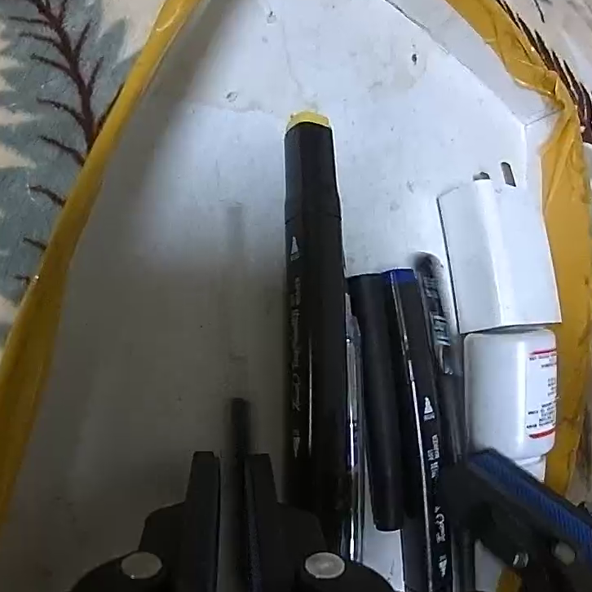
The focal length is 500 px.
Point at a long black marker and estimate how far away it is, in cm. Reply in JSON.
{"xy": [318, 484], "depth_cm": 13.1}
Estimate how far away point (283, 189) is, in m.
0.153
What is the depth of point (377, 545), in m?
0.152
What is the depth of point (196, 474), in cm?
10.8
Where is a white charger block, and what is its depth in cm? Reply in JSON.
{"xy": [495, 234], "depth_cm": 16.5}
